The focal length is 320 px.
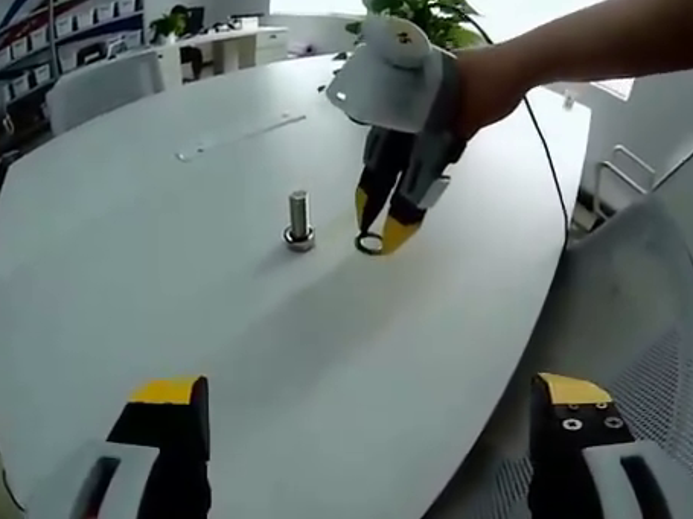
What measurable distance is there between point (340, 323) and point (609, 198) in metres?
1.544

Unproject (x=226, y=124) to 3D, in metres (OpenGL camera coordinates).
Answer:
(-0.263, 0.288, -0.619)

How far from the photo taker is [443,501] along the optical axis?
17.6 centimetres

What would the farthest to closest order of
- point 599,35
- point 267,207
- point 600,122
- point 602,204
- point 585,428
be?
point 600,122, point 602,204, point 267,207, point 599,35, point 585,428

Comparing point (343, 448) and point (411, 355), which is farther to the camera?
point (411, 355)

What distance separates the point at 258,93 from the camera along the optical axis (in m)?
0.792

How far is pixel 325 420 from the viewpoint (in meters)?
0.223

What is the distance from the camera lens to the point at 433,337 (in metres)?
0.282

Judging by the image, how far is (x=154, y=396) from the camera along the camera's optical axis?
84mm

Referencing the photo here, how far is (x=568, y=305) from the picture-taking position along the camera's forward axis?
1.022ft

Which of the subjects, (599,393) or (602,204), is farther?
(602,204)

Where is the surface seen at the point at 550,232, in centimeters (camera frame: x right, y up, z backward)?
(30.3, 3.8, -41.1)

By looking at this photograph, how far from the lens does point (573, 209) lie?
0.467 m

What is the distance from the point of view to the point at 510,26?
171.9cm

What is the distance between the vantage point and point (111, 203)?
40.0 cm

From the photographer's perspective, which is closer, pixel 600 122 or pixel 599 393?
pixel 599 393

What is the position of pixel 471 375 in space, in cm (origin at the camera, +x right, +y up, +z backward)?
(10.7, -10.2, -25.4)

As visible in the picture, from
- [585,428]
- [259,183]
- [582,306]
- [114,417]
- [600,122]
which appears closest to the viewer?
[585,428]

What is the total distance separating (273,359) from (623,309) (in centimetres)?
34.3

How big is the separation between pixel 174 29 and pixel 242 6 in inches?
68.41

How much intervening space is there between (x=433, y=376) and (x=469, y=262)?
0.156m

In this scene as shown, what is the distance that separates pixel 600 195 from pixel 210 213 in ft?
5.110

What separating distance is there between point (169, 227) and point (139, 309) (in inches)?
5.15
